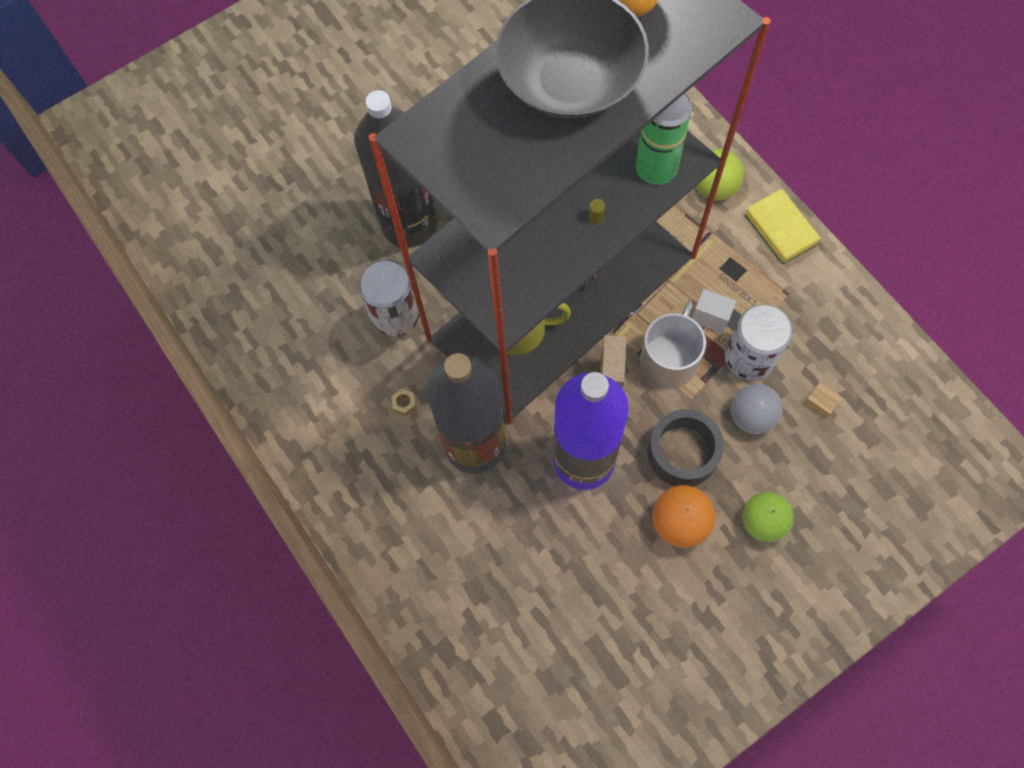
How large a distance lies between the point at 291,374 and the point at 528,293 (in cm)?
44.2

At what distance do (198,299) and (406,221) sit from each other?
34.3 cm

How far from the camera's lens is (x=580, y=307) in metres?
1.48

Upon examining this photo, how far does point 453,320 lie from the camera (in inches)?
58.23

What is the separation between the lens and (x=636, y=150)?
4.168ft

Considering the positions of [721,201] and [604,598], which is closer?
[604,598]

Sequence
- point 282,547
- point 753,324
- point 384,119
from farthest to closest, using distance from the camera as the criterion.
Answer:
point 282,547 → point 753,324 → point 384,119

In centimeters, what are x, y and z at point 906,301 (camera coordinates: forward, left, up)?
(216.8, -85.6, 17.9)

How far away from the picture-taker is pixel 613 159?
1267 millimetres

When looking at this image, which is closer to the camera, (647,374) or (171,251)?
(647,374)

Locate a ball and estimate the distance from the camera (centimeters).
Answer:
[756,408], 135.9 centimeters

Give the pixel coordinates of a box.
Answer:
(613, 358)

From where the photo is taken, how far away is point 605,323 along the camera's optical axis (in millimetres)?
1470

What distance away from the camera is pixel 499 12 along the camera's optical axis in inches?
66.10

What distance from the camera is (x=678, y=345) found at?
57.48 inches

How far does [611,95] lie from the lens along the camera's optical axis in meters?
0.98

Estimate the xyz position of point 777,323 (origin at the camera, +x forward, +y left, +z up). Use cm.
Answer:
(135.3, -35.9, 8.2)

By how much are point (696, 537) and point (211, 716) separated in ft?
3.63

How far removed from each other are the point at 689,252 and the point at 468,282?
1.443 feet
